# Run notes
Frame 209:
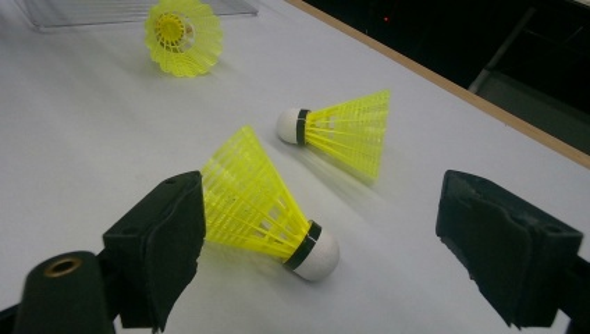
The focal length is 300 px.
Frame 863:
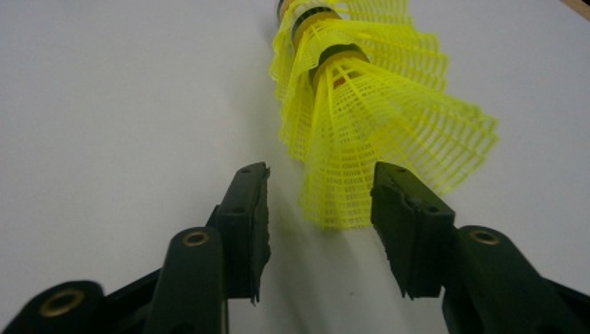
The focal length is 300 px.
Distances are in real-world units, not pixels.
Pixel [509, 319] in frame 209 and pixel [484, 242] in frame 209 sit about 1.7 cm from each other.
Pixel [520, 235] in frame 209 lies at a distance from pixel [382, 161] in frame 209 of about 18.6 cm.
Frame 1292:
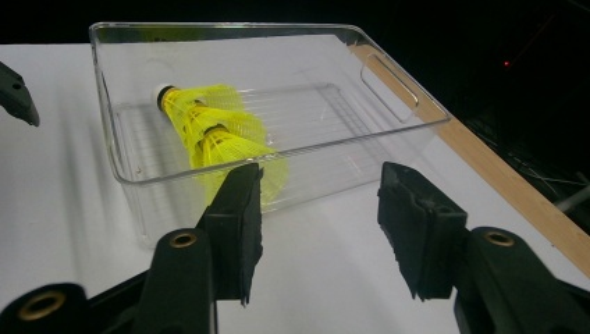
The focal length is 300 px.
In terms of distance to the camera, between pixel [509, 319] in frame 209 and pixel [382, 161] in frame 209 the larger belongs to pixel [382, 161] in frame 209.
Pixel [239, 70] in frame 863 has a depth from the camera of 15.8 cm.
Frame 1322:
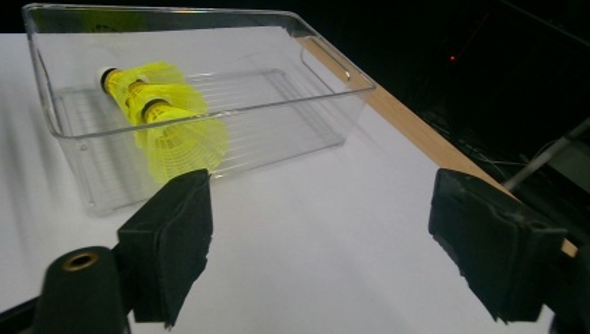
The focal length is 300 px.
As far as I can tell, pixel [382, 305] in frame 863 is 11.0 cm from the camera.
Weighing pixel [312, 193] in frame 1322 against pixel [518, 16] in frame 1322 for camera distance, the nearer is pixel [312, 193] in frame 1322.
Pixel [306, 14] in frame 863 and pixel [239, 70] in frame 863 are 4.9 cm apart.
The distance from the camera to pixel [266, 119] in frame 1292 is 31.9 cm.
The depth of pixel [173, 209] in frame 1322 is 6.8 cm.
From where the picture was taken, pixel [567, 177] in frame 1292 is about 133.2 cm away.
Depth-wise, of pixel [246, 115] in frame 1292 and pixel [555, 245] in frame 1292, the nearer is pixel [246, 115] in frame 1292.
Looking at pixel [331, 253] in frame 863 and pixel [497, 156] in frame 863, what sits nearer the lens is pixel [331, 253] in frame 863.
